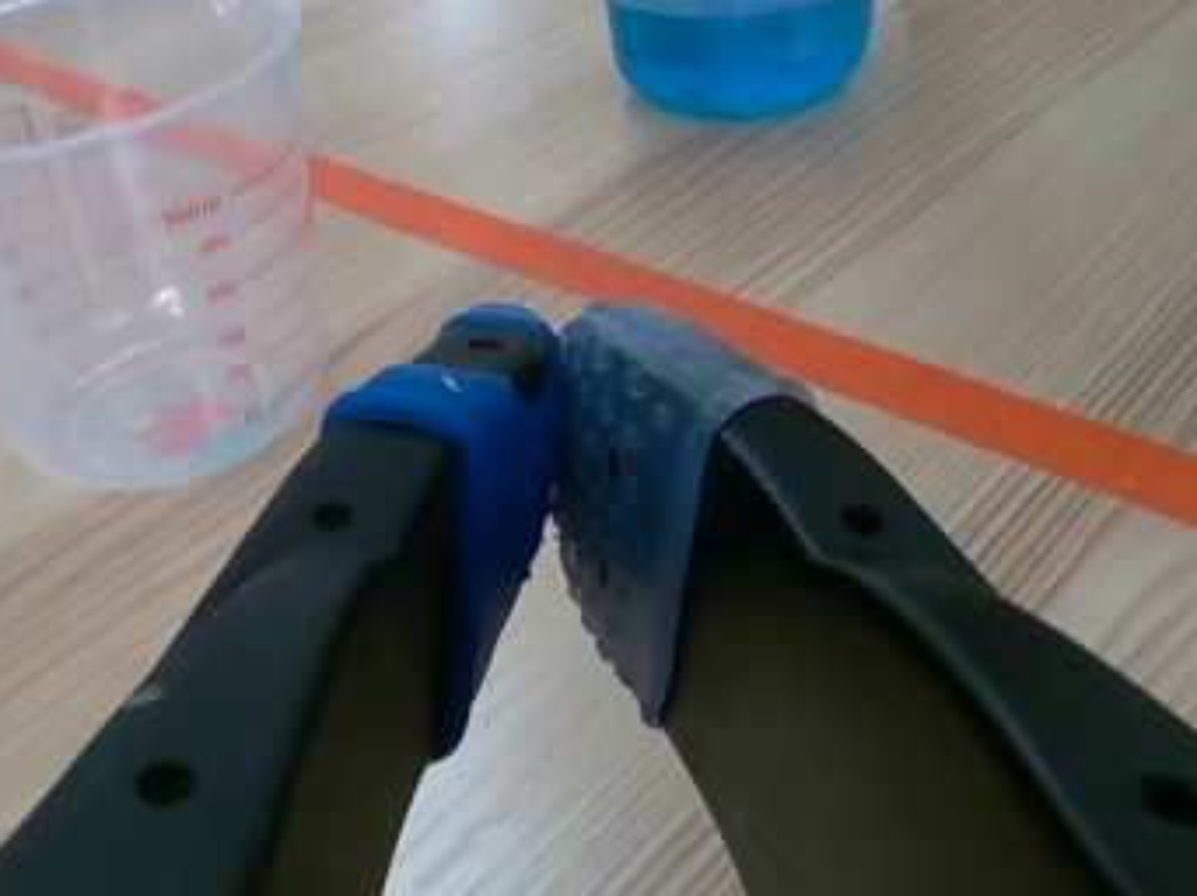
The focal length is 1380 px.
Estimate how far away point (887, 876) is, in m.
0.085
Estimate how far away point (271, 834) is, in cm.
6.8
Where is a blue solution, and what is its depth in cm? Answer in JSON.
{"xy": [736, 22], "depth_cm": 37.9}
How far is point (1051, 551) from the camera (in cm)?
24.1
